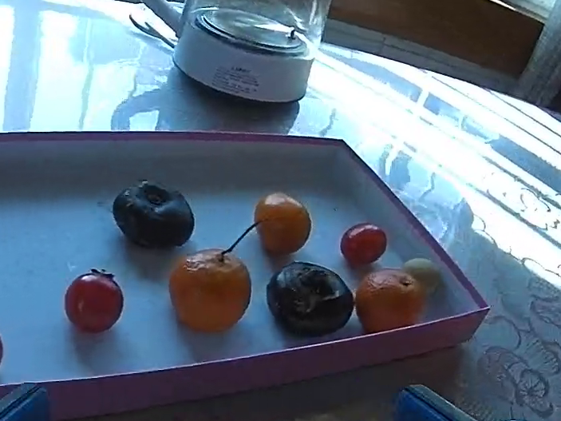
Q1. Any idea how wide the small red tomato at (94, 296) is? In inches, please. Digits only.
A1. 1.1

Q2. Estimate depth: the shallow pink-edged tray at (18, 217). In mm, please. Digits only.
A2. 333

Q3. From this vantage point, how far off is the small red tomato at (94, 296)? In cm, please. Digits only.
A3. 27.2

